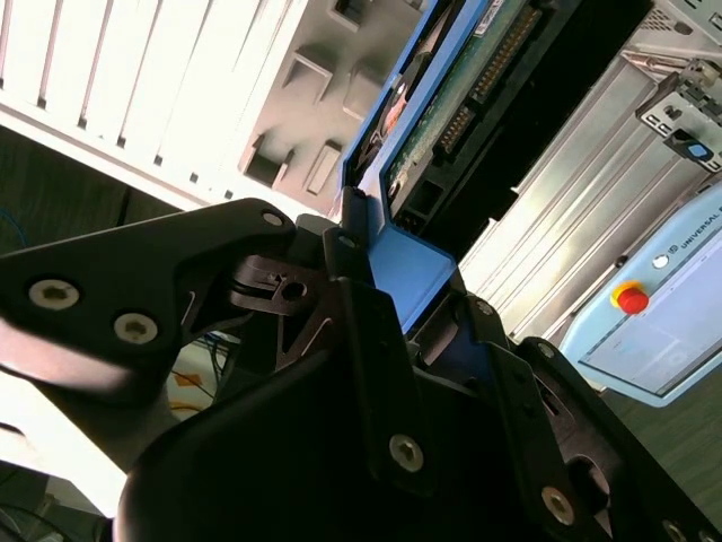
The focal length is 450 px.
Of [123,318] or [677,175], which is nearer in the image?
[123,318]

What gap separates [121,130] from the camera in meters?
0.46

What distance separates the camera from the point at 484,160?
124 mm

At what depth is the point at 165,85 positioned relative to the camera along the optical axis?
17.06 inches

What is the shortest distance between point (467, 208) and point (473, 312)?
0.100ft

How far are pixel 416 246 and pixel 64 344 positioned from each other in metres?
0.09

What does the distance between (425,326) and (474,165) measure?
0.165 feet

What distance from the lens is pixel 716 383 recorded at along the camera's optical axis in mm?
1773

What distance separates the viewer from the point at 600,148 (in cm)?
46.3

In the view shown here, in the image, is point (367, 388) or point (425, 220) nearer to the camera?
point (367, 388)

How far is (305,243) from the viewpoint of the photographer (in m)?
0.12

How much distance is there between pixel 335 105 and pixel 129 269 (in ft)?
1.28

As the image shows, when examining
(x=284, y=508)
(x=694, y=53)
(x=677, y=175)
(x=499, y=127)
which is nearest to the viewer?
(x=284, y=508)

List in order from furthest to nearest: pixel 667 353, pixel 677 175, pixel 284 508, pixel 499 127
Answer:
1. pixel 667 353
2. pixel 677 175
3. pixel 499 127
4. pixel 284 508

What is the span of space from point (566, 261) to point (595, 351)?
122 millimetres

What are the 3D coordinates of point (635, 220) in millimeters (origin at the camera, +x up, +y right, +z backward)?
(54, 314, -505)

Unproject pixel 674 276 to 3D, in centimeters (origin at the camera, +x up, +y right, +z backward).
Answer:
(-0.9, 35.2, -49.6)

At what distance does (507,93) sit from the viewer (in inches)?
4.60

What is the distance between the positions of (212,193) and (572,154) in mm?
388

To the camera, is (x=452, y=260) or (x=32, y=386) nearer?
(x=32, y=386)

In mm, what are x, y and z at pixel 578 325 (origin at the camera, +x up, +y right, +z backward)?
(-68, 258, -526)

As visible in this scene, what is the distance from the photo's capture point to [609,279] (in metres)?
0.50

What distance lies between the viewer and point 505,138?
4.76 inches
